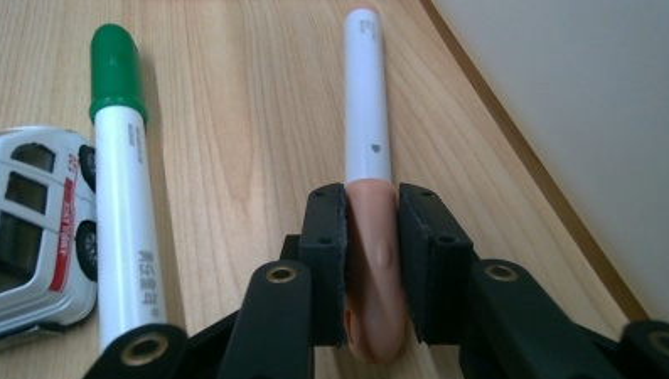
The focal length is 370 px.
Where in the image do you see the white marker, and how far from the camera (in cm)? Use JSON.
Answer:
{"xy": [366, 105], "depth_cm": 11.2}

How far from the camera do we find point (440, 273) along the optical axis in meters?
0.070

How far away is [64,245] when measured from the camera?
0.091 metres

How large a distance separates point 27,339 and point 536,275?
0.465ft

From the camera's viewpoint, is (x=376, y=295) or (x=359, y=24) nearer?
(x=376, y=295)

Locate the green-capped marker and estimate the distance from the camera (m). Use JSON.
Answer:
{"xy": [122, 196], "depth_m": 0.105}

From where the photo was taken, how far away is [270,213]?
118 mm

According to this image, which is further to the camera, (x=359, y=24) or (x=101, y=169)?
(x=359, y=24)

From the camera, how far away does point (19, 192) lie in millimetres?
85

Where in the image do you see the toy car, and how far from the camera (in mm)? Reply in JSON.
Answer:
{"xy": [29, 231], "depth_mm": 84}

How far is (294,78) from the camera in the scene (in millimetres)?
147

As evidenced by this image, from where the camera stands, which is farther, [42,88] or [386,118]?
[42,88]

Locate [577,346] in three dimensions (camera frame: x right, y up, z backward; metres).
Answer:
(0.033, -0.022, -0.050)

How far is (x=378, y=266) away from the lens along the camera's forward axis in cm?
8.3

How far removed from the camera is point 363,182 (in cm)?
9.3

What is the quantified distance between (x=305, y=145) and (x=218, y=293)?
2.25 inches

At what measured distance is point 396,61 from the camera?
15.2cm

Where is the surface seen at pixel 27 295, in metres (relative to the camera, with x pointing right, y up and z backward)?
(-0.068, -0.024, -0.082)

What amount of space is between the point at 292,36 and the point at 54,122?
0.098 m

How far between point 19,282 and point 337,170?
87 mm
